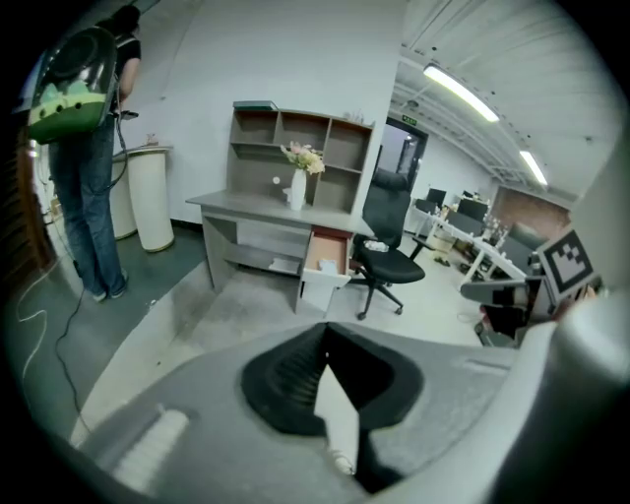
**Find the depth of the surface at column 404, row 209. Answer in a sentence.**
Relative to the camera, the surface at column 404, row 209 sits at a depth of 1.30 m.

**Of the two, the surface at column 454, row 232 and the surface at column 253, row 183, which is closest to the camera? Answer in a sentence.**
The nearer to the camera, of the surface at column 454, row 232 and the surface at column 253, row 183, is the surface at column 253, row 183.

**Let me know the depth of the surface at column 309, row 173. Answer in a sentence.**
The picture puts the surface at column 309, row 173 at a depth of 0.97 m.

